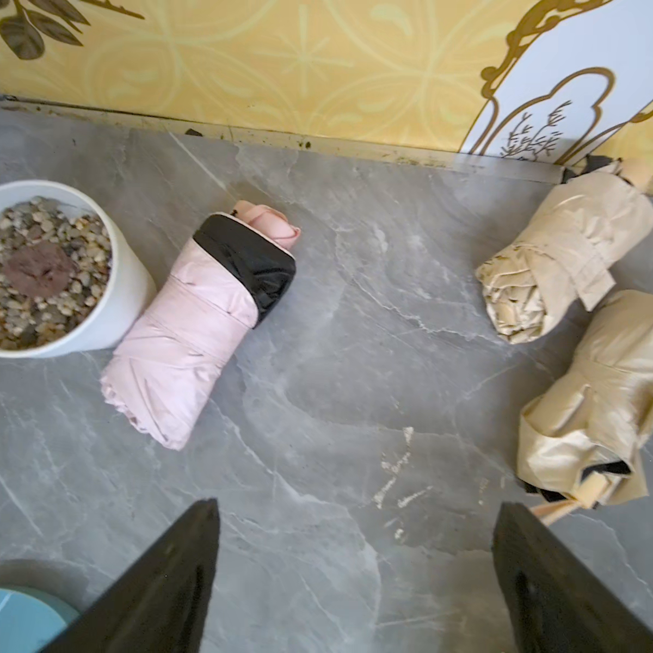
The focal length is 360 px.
Would the cream fabric umbrella near (x=597, y=214) go between two walls 200 millimeters apart? True or false?
Answer:
True.
Distance of the cream fabric umbrella near (x=597, y=214) from the lens? I need it in millimetres.
Answer:
Approximately 273 millimeters.
